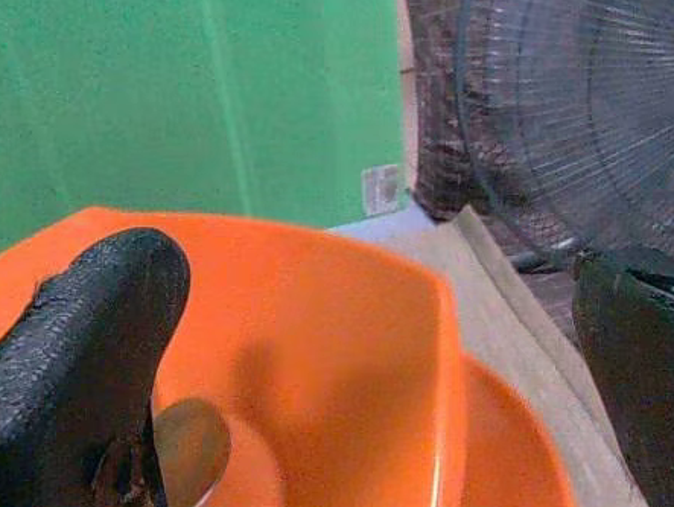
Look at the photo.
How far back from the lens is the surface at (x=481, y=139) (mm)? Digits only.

521

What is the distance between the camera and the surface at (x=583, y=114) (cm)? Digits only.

47.3

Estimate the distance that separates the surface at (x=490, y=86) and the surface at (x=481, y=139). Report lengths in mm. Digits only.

52

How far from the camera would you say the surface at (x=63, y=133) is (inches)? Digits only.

11.6

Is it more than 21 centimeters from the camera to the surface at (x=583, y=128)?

Yes.

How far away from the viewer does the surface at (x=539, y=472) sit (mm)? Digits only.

193

